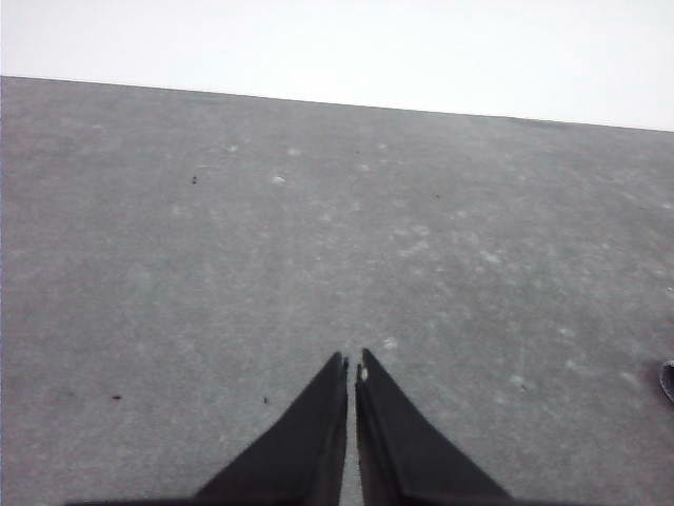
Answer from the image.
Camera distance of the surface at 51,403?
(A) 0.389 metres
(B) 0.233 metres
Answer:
B
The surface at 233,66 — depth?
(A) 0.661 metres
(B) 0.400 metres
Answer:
A
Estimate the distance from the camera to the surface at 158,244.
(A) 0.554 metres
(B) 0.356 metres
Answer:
B
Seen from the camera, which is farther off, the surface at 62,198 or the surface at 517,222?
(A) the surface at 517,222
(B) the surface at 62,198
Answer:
A
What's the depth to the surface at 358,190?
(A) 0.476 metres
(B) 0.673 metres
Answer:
A
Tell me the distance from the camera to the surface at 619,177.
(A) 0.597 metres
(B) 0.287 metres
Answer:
A
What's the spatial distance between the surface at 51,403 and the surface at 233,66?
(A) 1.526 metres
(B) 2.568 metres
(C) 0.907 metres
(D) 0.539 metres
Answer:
D
